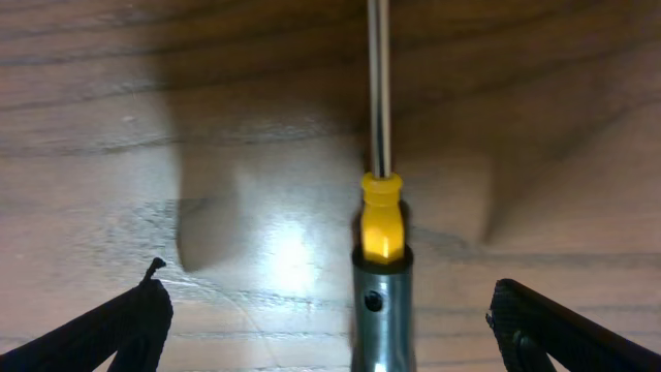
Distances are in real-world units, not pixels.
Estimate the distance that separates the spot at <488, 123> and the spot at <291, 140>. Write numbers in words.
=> five centimetres
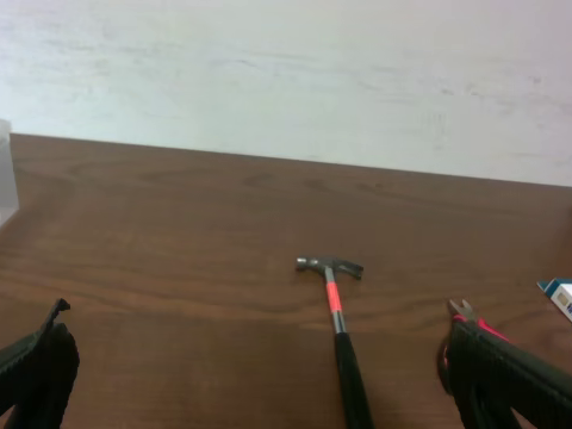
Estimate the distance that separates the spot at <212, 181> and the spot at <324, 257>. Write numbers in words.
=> twenty-one centimetres
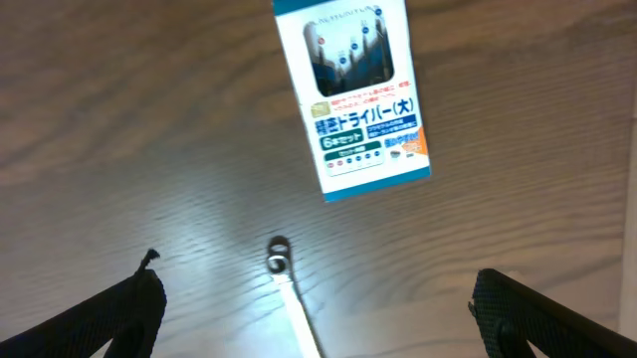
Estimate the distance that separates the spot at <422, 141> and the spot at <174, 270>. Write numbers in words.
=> twenty-two centimetres
